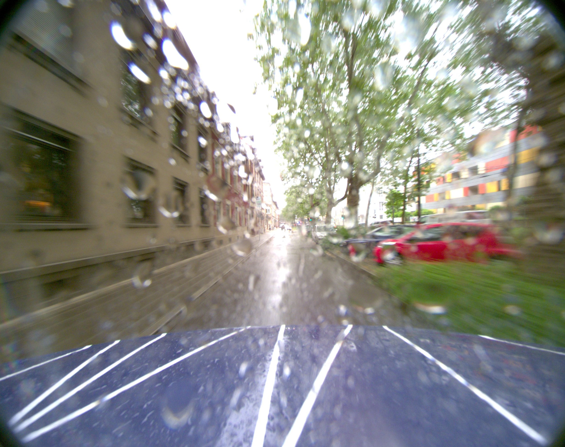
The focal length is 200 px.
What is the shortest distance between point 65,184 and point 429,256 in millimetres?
9137

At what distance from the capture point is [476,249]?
17.2ft

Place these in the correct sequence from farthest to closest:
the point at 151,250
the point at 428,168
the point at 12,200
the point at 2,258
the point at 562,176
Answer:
the point at 428,168, the point at 151,250, the point at 12,200, the point at 2,258, the point at 562,176

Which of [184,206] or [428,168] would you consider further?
[428,168]

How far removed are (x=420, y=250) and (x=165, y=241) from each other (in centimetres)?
857

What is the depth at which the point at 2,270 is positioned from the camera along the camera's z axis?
10.3 ft

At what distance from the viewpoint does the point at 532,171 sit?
10.2 feet

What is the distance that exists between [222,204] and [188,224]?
5082mm

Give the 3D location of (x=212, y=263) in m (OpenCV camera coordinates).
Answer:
(-3.10, 1.64, 8.65)

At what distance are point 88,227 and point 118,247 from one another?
3.13ft

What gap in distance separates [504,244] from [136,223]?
10332 mm

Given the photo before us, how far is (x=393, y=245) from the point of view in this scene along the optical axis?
617 cm

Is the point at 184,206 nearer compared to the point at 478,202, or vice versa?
the point at 184,206

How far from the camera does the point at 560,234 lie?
9.31 feet

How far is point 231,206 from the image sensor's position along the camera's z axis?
16605mm

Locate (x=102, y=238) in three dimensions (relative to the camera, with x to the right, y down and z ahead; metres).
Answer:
(-4.45, 0.32, 4.88)

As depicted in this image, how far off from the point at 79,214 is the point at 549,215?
852 centimetres

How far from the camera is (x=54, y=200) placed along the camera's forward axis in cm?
414

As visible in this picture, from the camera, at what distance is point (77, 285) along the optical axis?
4.22 metres

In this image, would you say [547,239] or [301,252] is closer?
[547,239]

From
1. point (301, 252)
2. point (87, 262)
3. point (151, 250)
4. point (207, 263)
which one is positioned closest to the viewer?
point (87, 262)

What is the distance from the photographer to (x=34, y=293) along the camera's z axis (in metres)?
3.50

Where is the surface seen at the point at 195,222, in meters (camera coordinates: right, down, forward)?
(-4.40, -0.17, 9.96)
